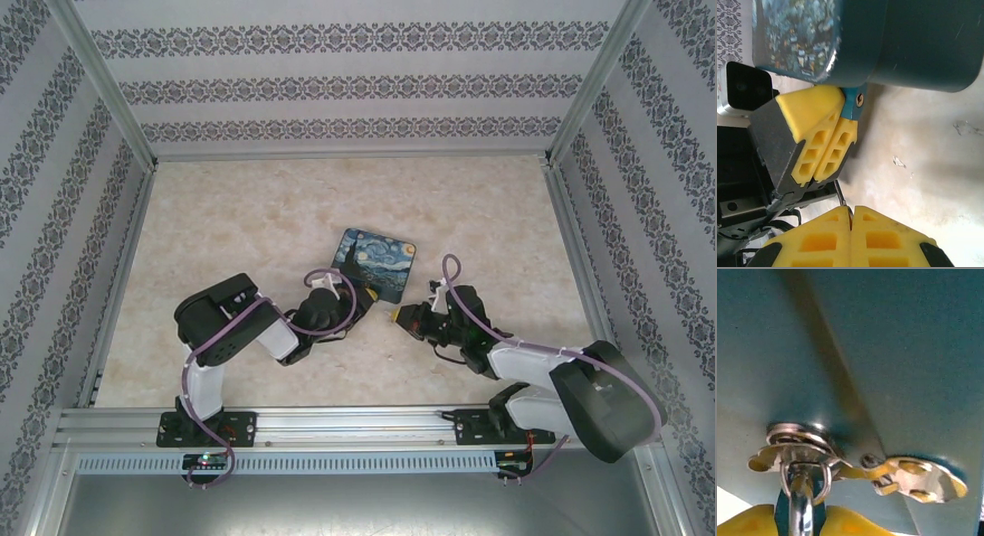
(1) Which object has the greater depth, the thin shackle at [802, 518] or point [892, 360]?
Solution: Looks like the thin shackle at [802, 518].
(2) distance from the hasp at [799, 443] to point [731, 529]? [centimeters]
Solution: 2.3 centimeters or so.
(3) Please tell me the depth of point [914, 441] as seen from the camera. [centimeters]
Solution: Looks like 7.1 centimeters.
